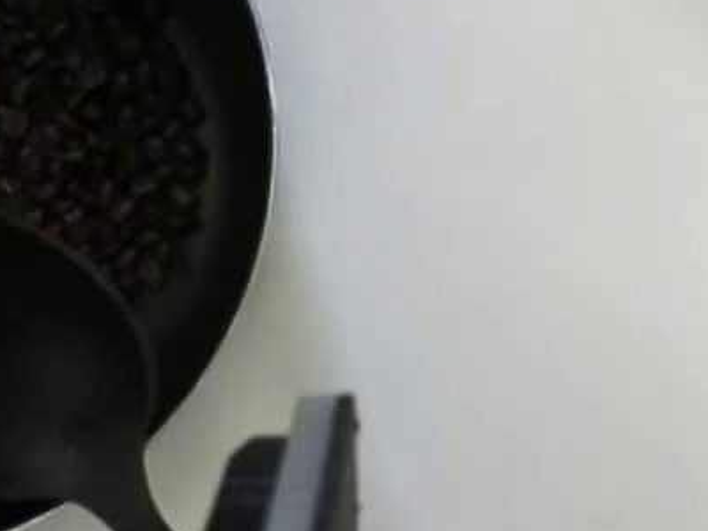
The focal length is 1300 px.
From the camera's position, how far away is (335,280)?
48.9 centimetres

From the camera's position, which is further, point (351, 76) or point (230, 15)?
point (351, 76)

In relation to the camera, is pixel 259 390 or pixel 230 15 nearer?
pixel 230 15

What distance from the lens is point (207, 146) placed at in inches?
18.55

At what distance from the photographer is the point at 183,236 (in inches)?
18.52

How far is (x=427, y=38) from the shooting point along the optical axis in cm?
49.2

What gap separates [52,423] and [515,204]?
20.8cm

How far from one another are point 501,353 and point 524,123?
0.088 meters

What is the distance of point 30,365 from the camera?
13.50 inches

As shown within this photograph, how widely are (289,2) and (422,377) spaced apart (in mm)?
149

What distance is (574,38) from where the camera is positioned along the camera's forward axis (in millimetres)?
495

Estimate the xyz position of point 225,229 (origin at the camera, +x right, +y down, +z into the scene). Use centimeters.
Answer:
(-4.4, -1.3, 45.9)

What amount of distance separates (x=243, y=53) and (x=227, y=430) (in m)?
0.143

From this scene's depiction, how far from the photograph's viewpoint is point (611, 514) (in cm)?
49.4

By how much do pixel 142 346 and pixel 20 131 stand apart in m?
0.147

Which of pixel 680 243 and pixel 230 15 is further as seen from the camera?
pixel 680 243

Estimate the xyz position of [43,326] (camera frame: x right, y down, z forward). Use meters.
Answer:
(-0.079, 0.016, 0.338)

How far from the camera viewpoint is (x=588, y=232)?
49.4 cm

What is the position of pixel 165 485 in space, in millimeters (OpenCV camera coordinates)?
(-69, 82, 485)

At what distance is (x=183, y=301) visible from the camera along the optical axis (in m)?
0.460

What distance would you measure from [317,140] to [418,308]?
2.89 inches
